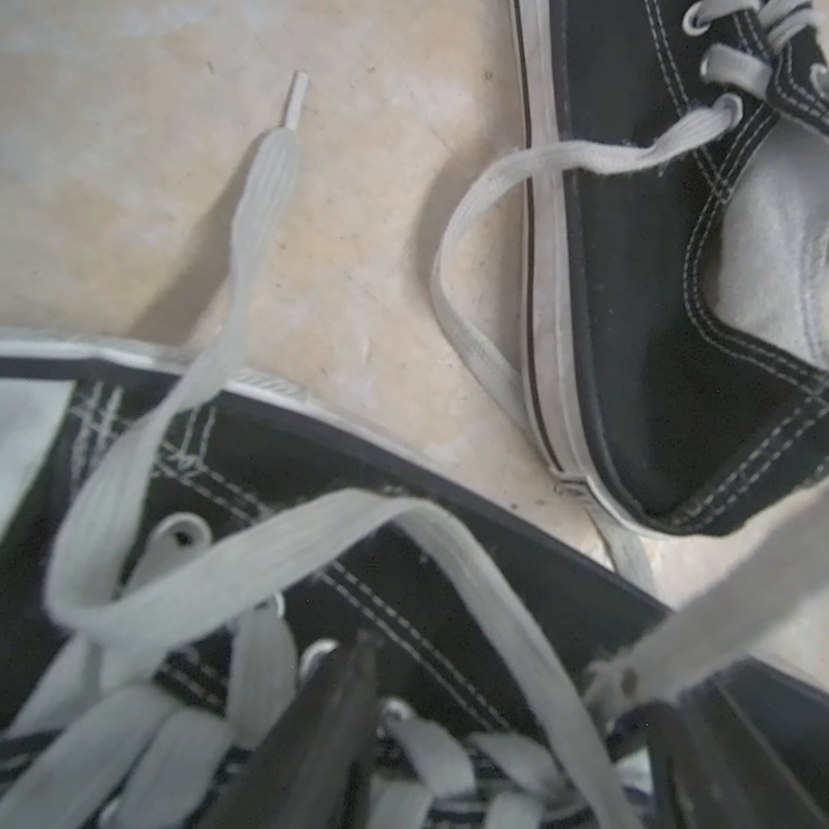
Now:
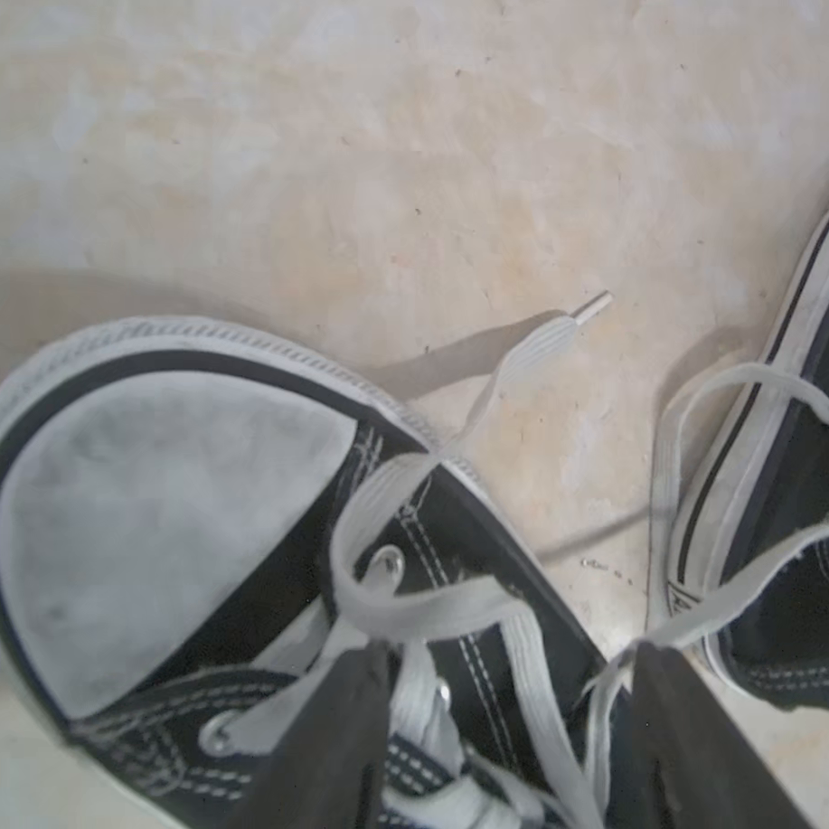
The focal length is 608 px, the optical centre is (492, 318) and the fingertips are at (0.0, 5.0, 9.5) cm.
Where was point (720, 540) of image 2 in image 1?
[566, 399]
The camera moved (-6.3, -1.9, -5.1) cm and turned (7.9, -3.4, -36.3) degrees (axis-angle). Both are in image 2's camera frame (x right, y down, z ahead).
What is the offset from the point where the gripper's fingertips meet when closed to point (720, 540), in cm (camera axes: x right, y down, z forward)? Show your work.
Same point in image 1: (566, 399)
Lens distortion: small
Without the rotation = (566, 399) rotated by (-7.9, 3.4, 36.3) degrees = (512, 523)
Disparity in x = 512 - 720 = -208 px
Pixels from centre = 512 - 492 = 20 px
Depth = (focal length * move right - pixels from centre * move ahead) / disparity = (608 * (-6.3) - 20 * (-5.1)) / (-208) = (-3830.4 - (-102)) / (-208) = -3728.4 / (-208) = 17.9 cm
Right of the camera ≈ 6.7 cm
Down from the camera ≈ 6.1 cm
Offset = (right, down, depth) - fingertips = (6.7, 6.1, 17.9) - (0.0, 5.0, 9.5) = (6.7, 1.1, 8.4) cm
Between the fingers? no
